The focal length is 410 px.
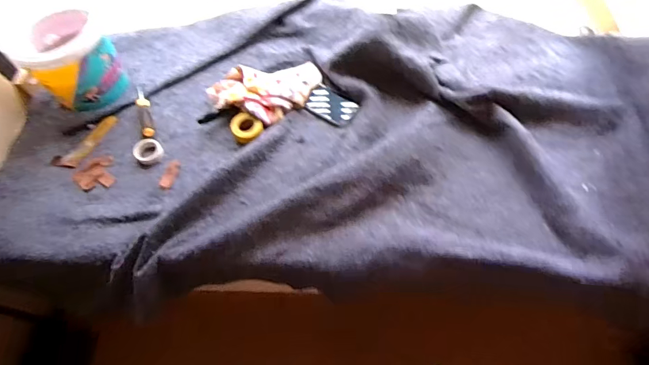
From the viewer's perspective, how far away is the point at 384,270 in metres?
0.777

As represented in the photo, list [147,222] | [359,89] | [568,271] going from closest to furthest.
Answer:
[568,271] < [147,222] < [359,89]

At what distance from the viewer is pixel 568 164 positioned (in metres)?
0.863

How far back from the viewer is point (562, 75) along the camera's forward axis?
0.966 metres

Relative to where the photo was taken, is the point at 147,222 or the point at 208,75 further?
the point at 208,75

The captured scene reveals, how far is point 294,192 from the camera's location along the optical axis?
0.819 meters

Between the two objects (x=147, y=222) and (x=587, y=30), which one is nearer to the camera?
(x=147, y=222)

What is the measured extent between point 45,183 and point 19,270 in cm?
27.2

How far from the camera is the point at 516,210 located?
0.822 meters

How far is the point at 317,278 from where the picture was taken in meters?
0.806

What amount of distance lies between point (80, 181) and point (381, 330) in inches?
28.38

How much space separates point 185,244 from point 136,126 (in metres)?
0.343

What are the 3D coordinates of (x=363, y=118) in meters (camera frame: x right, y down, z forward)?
(0.090, -0.145, 0.947)

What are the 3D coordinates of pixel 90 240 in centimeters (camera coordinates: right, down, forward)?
(-47.6, 11.8, 84.3)

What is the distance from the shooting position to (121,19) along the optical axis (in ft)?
3.980

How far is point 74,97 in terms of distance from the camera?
0.998 metres

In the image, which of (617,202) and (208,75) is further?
(208,75)

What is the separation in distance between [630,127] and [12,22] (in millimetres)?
1513

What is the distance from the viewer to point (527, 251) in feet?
2.494

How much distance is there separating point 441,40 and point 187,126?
0.645m

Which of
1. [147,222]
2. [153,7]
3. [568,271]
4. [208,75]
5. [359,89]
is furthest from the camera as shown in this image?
[153,7]

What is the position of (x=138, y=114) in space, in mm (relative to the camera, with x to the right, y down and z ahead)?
(-444, -163, 992)

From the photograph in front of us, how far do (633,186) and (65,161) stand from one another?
1233 millimetres
